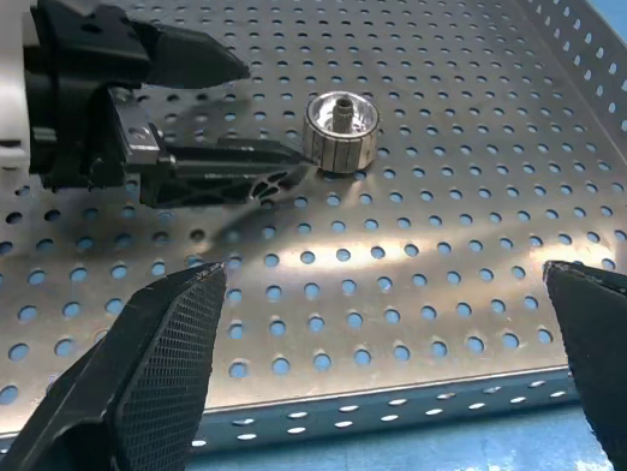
distance from the spot at (479, 406) to the spot at (63, 133) (centimeters): 17.3
depth to the spot at (479, 406) (centimeters): 17.0
the spot at (123, 215) depth value (centimeters): 20.6
